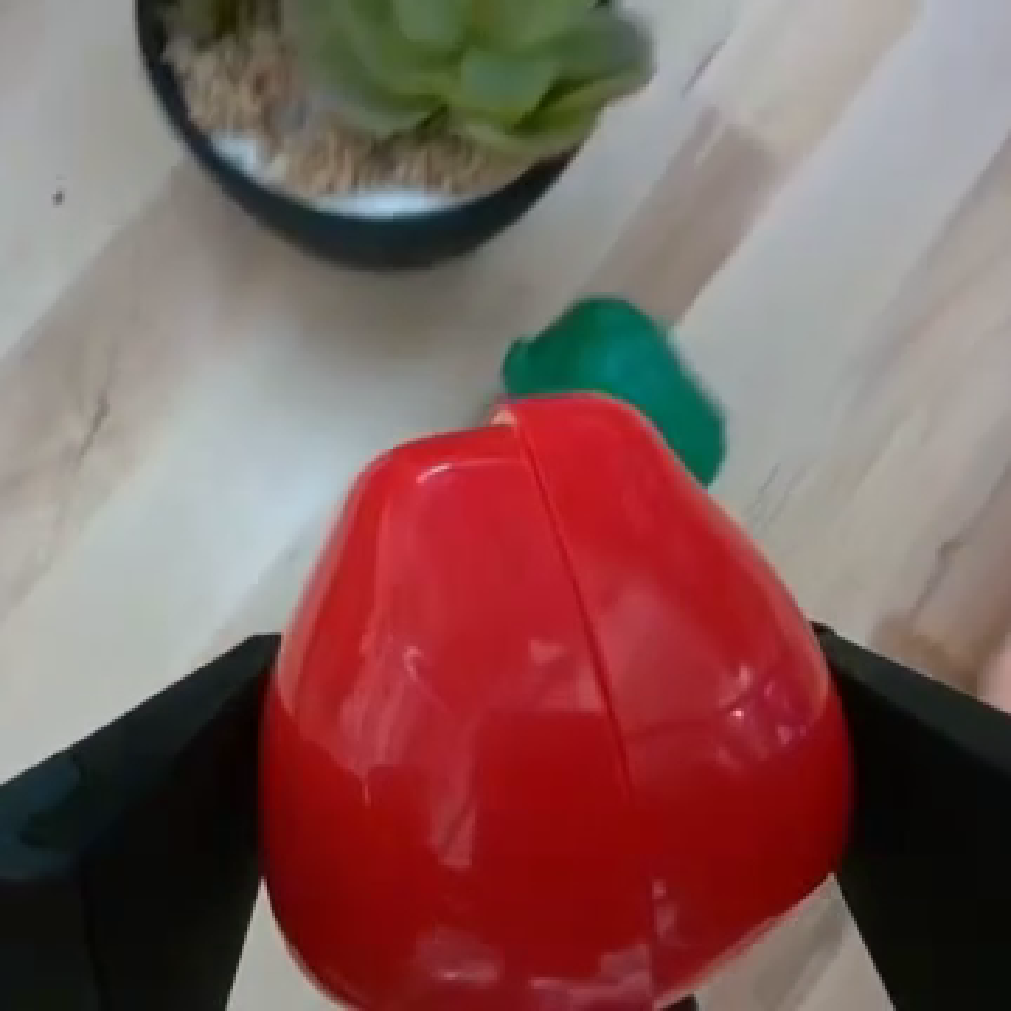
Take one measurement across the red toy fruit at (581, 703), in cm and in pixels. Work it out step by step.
Physical size ≈ 5.3 cm
Endpoints: (268, 703), (838, 703)
Size in pixels = 838 - 268 = 570 px
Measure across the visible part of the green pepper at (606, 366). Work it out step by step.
Physical size ≈ 4.9 cm
Endpoints: (537, 334), (723, 420)
Size in pixels = √((723 - 537)² + (420 - 334)²) = 205 px
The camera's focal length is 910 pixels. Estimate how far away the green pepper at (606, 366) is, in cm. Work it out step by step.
Distance = focal length × physical size / size in pixels = 910 × 4.9 / 205 = 21.8 cm
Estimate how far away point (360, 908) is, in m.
0.08
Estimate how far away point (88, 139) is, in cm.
24.0
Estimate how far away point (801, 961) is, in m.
0.23
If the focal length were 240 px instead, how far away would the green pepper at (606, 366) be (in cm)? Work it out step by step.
Distance = focal length × physical size / size in pixels = 240 × 4.9 / 205 = 5.7 cm
